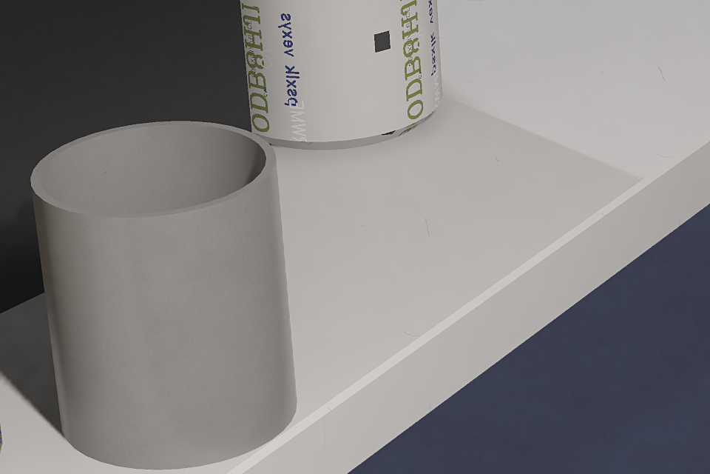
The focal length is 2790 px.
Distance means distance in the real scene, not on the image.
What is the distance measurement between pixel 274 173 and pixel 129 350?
0.231 feet

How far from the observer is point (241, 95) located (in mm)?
1043

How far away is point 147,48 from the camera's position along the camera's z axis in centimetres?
100.1

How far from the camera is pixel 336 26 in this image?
3.498 feet

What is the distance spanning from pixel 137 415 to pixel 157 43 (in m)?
0.191

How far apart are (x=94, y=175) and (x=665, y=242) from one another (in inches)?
71.38

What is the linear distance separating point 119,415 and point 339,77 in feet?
0.827

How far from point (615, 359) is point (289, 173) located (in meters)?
1.407

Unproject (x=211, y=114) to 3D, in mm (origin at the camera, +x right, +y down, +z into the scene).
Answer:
(-53, -45, 1033)

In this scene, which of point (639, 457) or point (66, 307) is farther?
point (639, 457)

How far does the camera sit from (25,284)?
38.70 inches

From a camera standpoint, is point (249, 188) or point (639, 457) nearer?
point (249, 188)

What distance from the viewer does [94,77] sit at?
0.985 meters

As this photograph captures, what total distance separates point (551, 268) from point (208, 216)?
19.9 cm

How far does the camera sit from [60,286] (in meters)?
0.856

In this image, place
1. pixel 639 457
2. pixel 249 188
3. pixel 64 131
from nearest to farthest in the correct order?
pixel 249 188, pixel 64 131, pixel 639 457

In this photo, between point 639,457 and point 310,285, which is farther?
point 639,457

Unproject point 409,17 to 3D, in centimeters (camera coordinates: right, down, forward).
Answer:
(2.1, -8.5, 108.0)

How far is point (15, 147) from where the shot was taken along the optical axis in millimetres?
964

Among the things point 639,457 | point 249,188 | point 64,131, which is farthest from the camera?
point 639,457

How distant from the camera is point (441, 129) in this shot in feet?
3.624

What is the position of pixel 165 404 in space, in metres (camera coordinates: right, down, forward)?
(-0.058, 0.051, 0.856)

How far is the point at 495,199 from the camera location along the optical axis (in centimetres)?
103.8
